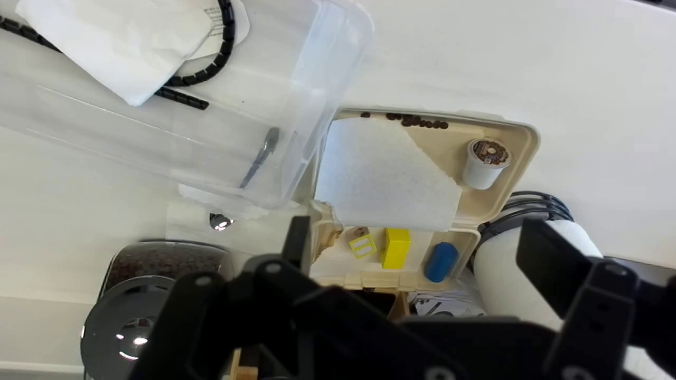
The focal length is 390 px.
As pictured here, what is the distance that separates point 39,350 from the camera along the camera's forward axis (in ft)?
2.01

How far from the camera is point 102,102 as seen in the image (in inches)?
16.21

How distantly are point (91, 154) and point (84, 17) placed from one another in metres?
0.16

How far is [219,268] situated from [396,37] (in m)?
0.34

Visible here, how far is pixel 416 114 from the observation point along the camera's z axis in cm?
42.7

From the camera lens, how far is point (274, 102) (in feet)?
1.38

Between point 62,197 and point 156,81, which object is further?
point 62,197

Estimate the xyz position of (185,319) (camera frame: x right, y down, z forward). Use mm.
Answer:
(-37, 31, 93)

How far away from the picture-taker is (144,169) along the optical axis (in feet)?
1.54

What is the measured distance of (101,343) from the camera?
0.45 m

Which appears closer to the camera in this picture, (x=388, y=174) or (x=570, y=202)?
(x=388, y=174)

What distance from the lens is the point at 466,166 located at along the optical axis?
0.46 m

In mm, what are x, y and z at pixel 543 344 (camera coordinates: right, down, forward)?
(46, 34, 87)

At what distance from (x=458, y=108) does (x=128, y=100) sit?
348mm

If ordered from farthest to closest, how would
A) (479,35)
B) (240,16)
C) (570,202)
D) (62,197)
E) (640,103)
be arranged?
(570,202)
(62,197)
(640,103)
(479,35)
(240,16)

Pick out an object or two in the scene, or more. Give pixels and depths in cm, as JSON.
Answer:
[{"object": "blue block", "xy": [441, 262], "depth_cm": 55.7}, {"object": "white cup", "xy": [483, 166], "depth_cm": 43.7}, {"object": "yellow block", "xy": [396, 249], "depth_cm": 52.4}, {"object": "beige clamshell container", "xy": [443, 145], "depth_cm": 46.4}]

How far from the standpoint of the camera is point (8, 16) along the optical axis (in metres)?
0.36

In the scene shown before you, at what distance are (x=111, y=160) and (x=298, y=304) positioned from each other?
45.1 centimetres
